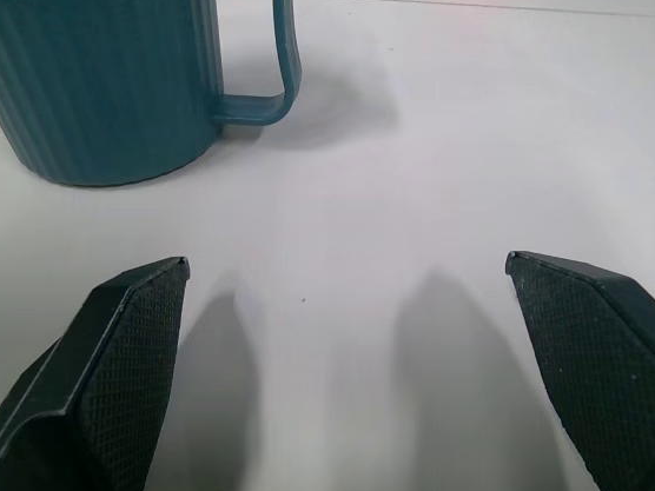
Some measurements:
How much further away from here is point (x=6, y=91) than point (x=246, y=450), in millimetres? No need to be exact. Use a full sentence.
Along the optical axis, point (x=6, y=91) is offset behind point (x=246, y=450) by 32 mm.
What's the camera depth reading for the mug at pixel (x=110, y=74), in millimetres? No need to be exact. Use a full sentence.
In camera coordinates, the mug at pixel (x=110, y=74) has a depth of 123 mm.
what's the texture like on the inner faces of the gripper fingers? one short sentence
They have a fine grid-like texture.
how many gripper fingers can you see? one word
Two
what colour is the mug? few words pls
Dark teal
